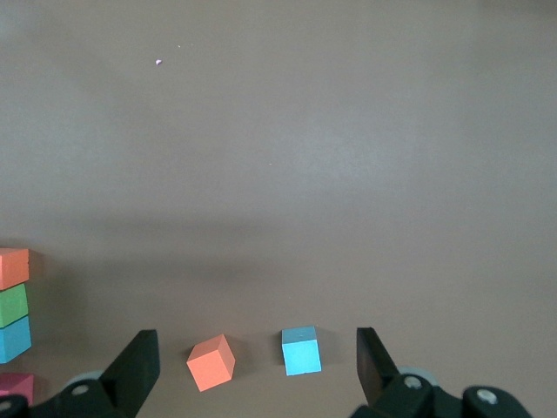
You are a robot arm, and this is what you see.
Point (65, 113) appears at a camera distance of 599 millimetres.
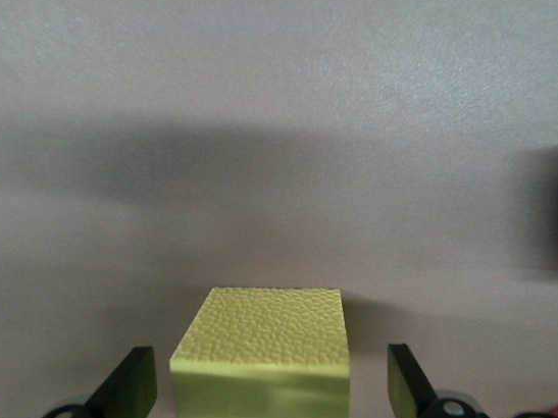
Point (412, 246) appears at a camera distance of 172 millimetres.
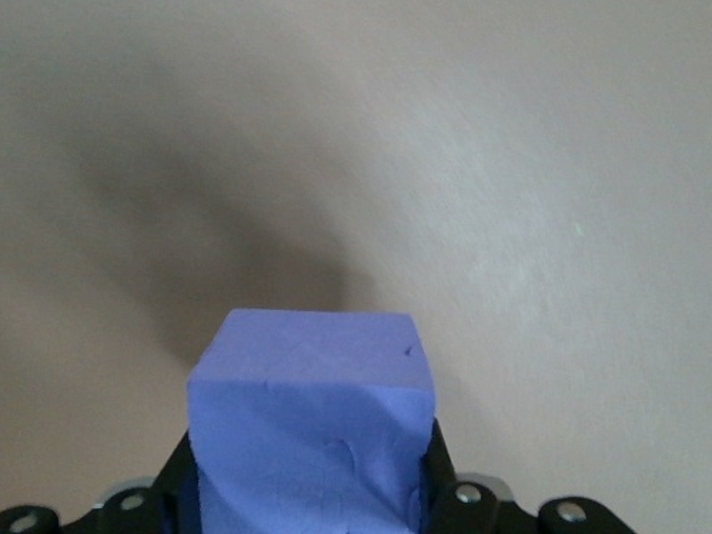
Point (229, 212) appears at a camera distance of 228 millimetres.
